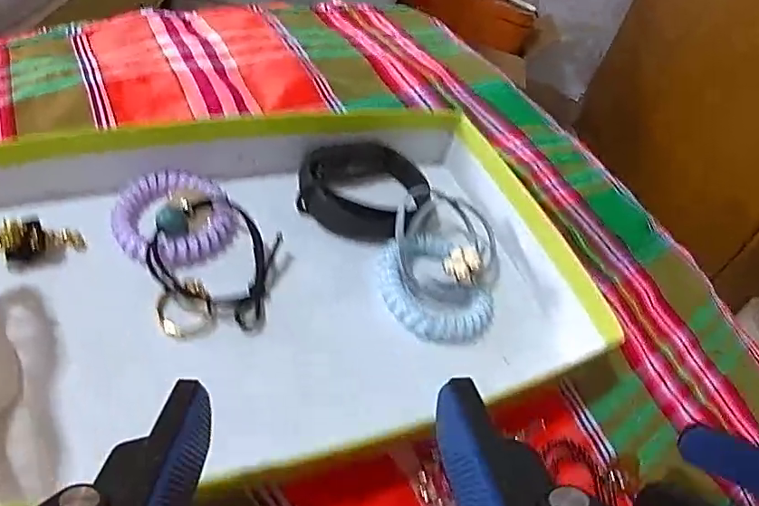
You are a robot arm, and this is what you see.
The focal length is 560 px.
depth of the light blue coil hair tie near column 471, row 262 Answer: 23.0 cm
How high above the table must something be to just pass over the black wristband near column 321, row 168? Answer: 1.8 cm
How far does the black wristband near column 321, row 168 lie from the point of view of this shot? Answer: 26.1 cm
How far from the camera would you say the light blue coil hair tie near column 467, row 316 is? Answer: 22.7 cm
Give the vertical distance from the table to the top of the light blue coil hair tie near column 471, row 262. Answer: 2.1 cm
